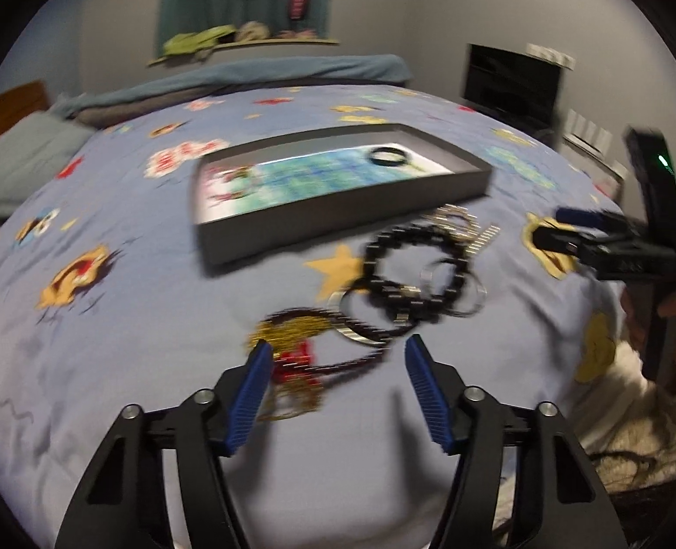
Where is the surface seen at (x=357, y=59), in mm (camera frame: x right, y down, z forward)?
(94, -1077, 1030)

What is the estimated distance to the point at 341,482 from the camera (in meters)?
0.10

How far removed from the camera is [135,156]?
39.5 cm

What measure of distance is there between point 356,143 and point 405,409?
13.76 inches

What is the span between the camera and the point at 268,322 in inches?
6.15

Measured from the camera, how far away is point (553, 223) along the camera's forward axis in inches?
10.00

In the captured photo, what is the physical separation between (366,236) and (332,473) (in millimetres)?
167

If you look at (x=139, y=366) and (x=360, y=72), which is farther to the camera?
(x=360, y=72)

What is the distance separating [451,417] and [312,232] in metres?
0.16

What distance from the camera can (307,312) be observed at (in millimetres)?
165

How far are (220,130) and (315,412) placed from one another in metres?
0.57

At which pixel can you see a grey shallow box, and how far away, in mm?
(340, 210), 195 mm

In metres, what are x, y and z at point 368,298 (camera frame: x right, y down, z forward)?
(0.020, 0.016, 0.177)

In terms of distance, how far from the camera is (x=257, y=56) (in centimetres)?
161.5

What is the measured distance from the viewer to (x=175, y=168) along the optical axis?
32.9cm

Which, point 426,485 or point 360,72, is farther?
point 360,72

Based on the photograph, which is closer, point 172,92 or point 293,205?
point 293,205

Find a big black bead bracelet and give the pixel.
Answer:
[416,267]

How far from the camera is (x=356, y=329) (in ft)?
0.54
